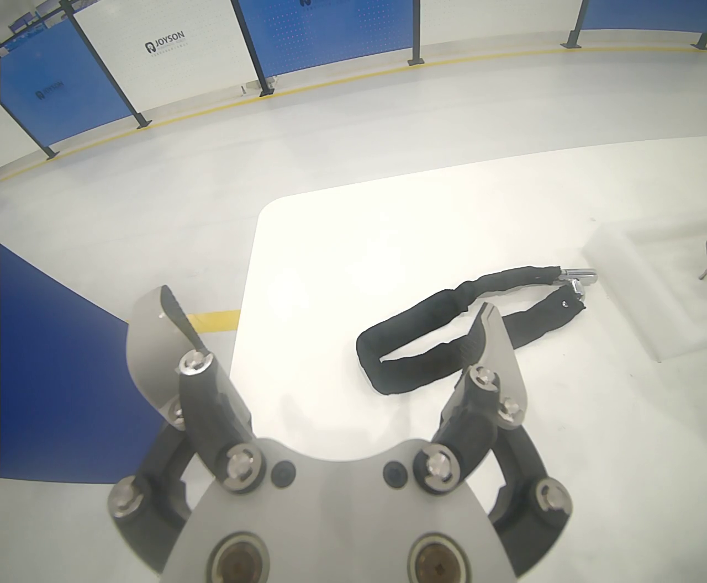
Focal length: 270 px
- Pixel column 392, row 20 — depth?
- 2.1 m
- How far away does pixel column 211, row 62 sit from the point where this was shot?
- 2.3 m
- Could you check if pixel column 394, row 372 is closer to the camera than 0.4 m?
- yes
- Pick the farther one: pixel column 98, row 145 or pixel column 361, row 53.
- pixel column 98, row 145
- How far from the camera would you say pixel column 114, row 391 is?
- 0.6 m
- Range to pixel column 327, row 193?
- 0.5 m
